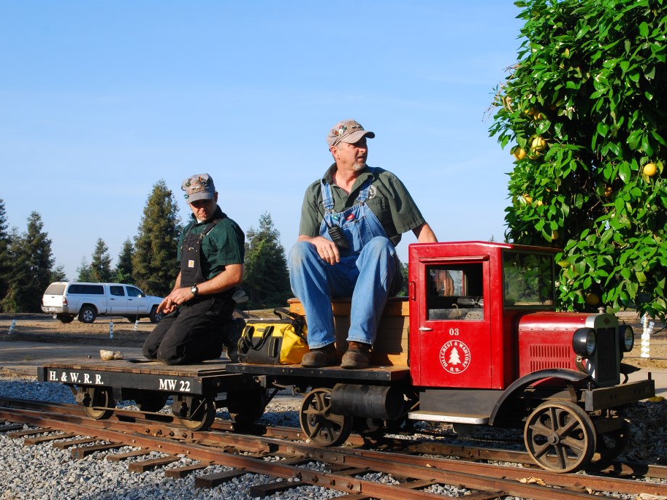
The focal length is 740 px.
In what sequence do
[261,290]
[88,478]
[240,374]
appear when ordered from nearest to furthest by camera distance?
[88,478] < [240,374] < [261,290]

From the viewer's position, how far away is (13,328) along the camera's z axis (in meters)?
27.7

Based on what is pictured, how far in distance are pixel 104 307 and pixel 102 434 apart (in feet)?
96.8

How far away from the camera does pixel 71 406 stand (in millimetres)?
8831

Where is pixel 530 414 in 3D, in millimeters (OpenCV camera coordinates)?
(1435, 1205, 5351)

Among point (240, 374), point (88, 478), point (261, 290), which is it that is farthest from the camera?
point (261, 290)

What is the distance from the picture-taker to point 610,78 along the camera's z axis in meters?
5.80

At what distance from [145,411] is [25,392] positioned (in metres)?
4.27

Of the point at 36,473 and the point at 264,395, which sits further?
the point at 264,395

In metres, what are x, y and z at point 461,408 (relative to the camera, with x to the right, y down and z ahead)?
(0.97, 1.21, 5.58)

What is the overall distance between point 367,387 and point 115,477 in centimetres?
203

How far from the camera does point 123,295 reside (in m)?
36.1

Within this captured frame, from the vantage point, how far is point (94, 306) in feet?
115

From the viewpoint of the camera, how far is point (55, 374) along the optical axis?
26.2 ft

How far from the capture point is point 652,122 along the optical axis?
5747mm

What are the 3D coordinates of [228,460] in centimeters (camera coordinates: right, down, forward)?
(-83, 167, 585)

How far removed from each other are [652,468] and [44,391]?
29.3ft

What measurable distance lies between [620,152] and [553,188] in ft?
2.39

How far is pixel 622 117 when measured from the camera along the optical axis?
584cm

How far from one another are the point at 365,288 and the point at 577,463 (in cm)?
203

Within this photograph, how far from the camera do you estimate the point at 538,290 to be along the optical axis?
19.9 feet

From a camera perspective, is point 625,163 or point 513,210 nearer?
point 625,163
